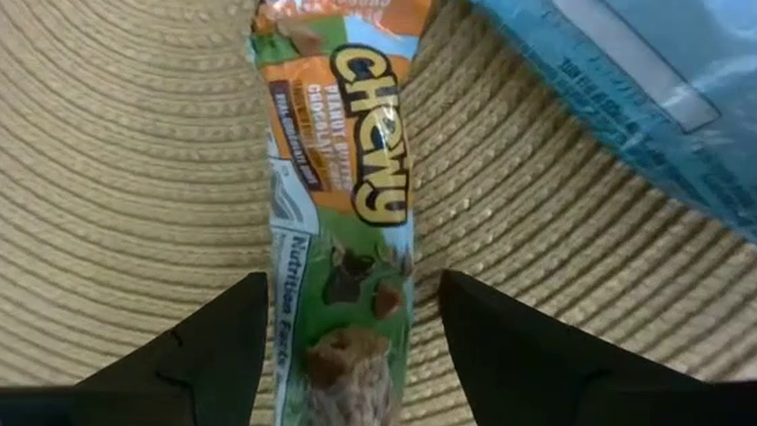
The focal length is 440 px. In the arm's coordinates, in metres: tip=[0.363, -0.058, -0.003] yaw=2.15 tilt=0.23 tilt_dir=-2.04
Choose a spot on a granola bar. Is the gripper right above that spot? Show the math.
Granola bar: at (345, 236)
Going straight down, the gripper lands at: (363, 293)
Gap right in the image ≈ -0.004 m
Gap up in the image ≈ 0.019 m
Image right, in the arm's axes = (cos(yaw), sin(yaw)) = (cos(2.15), sin(2.15)) = (-0.547, 0.837)
Image up, in the arm's axes = (-sin(yaw), cos(yaw)) = (-0.837, -0.547)
Move = gap right × image right + gap up × image up = -0.004 × (-0.547, 0.837) + 0.019 × (-0.837, -0.547) = (-0.014, -0.014) m
Goal = tip + move = (0.363, -0.058) + (-0.014, -0.014) = (0.349, -0.072) m
Length of the move = √((-0.014)² + (-0.014)²) = 0.01980 m
Lined up (within 0.02 m)? 0.01980 < 0.02, so yes
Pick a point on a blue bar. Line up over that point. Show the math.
Blue bar: at (650, 72)
Going straight down, the gripper lands at: (363, 293)
Gap right in the image ≈ 0.048 m
Gap up in the image ≈ 0.049 m
Image right, in the arm's axes = (cos(yaw), sin(yaw)) = (cos(2.15), sin(2.15)) = (-0.547, 0.837)
Image up, in the arm's axes = (-sin(yaw), cos(yaw)) = (-0.837, -0.547)
Move = gap right × image right + gap up × image up = 0.048 × (-0.547, 0.837) + 0.049 × (-0.837, -0.547) = (-0.067, 0.013) m
Goal = tip + move = (0.363, -0.058) + (-0.067, 0.013) = (0.296, -0.045) m
Length of the move = √((-0.067)² + 0.013²) = 0.068 m
Lined up to begin with (within 0.02 m)? 0.068 ≥ 0.02, so no
